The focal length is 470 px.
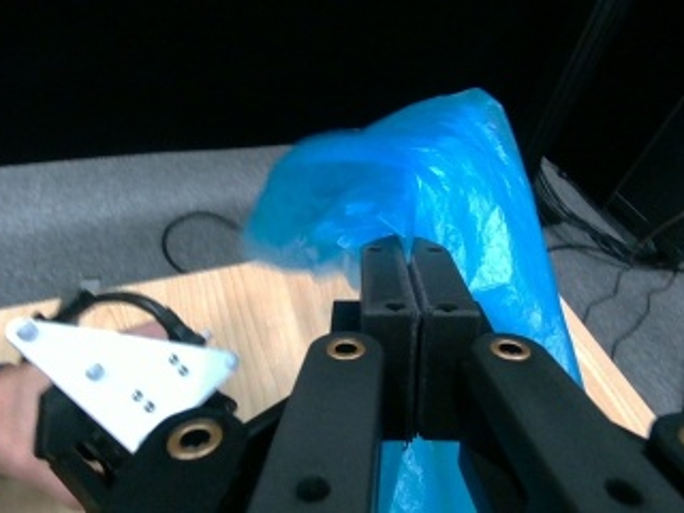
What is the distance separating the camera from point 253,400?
41.4cm

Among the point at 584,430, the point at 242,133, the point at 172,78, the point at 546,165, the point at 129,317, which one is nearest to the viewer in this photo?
the point at 584,430

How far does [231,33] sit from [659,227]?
51.01 inches

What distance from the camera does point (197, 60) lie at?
3.760 ft

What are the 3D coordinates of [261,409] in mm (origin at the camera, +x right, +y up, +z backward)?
(-70, -134, -410)

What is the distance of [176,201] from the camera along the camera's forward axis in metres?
1.42

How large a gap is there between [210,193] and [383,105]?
0.60m

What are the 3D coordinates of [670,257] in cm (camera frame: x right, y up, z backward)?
(106.6, -0.3, -147.0)

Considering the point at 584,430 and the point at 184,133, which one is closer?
the point at 584,430

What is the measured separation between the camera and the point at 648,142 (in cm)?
128.7

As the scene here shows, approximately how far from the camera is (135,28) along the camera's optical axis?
1.05 meters

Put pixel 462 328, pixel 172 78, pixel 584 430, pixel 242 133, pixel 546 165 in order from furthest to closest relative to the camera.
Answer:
pixel 546 165, pixel 242 133, pixel 172 78, pixel 462 328, pixel 584 430

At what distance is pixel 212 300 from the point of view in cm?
47.9

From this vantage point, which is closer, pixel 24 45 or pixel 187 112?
pixel 24 45

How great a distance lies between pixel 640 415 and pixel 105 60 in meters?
1.22

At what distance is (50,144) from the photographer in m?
1.19

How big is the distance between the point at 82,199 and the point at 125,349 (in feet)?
4.48

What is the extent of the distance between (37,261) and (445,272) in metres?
1.37

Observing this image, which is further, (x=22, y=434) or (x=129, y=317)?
(x=129, y=317)

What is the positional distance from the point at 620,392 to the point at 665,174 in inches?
42.74

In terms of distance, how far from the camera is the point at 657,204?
132.4 cm

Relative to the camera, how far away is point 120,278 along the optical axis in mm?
1206

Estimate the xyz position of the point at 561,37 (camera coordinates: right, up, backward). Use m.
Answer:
(0.576, 0.576, -1.197)
